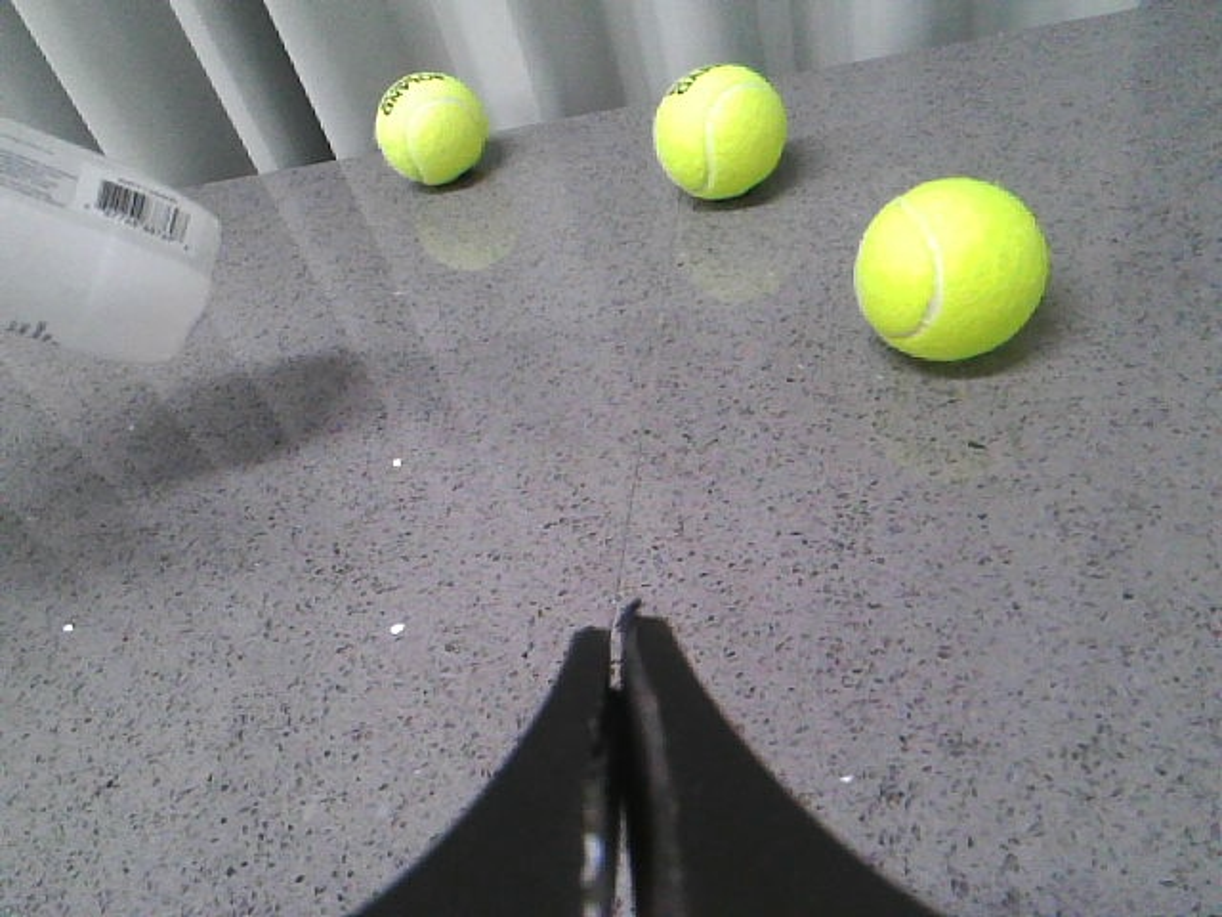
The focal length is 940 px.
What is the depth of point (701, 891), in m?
0.06
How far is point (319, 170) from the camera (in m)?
0.67
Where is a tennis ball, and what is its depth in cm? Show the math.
Pixel: (951, 258)
Edges: (887, 204), (1015, 333)
Span in the image = √((1015 - 887)² + (333 - 204)²) = 182 px
True span ≈ 6.5 cm
Distance = focal length · true span / span in the image = 940 · 6.5 / 182 = 33.6 cm
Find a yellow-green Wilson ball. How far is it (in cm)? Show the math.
Pixel: (430, 125)
Edges: (375, 128), (487, 128)
Span in the image = 487 - 375 = 112 px
True span ≈ 6.8 cm
Distance = focal length · true span / span in the image = 940 · 6.8 / 112 = 57.1 cm
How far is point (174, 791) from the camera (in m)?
0.30
